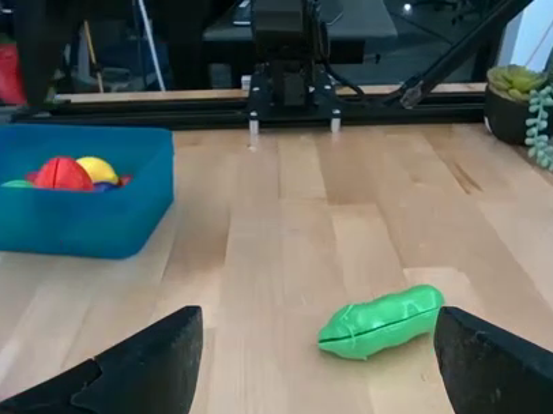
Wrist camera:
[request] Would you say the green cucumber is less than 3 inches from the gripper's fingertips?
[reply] No.
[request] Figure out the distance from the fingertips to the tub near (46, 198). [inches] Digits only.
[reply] 11.5
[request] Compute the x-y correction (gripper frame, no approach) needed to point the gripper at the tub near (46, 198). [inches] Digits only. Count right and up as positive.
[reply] -7.3, -0.8
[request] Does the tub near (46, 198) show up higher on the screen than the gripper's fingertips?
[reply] Yes.
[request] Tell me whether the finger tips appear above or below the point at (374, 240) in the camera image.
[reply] Below.
